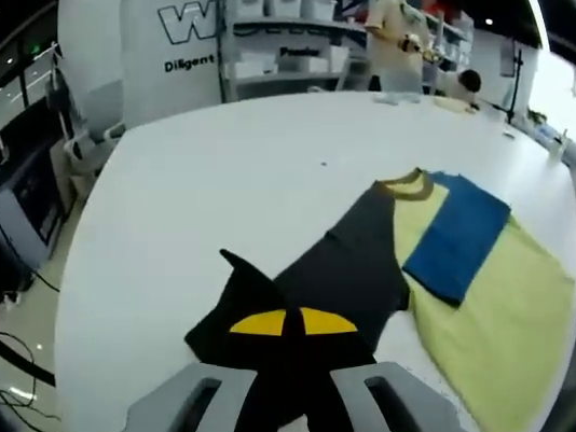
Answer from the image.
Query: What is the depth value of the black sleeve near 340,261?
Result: 0.247 m.
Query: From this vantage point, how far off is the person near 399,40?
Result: 0.993 m.
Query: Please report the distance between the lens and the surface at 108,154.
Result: 1.299 m.
